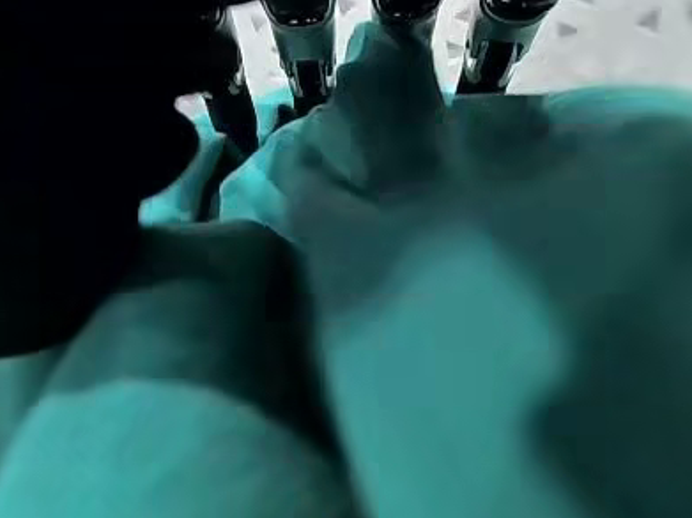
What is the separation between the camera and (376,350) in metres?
0.068

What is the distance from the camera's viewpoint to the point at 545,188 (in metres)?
0.078

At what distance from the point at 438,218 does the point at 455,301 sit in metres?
0.015

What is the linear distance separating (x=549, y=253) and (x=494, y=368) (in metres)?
0.017

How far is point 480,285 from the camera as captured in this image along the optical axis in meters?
0.069

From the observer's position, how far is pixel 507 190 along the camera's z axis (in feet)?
0.262

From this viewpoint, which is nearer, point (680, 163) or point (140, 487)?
point (140, 487)

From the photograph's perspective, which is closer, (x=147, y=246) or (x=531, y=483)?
(x=531, y=483)

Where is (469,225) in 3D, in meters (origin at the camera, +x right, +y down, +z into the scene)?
(0.017, -0.005, 0.076)

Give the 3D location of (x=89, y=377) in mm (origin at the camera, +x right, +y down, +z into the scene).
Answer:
(-30, 14, 65)

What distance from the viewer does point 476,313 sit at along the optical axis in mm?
67

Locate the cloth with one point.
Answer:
(521, 372)

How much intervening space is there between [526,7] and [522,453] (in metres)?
0.070

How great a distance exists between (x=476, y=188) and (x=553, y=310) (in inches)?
0.97

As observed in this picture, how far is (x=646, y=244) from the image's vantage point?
2.68 inches

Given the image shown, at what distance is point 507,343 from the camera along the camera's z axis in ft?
0.209

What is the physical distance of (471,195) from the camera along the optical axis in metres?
0.081
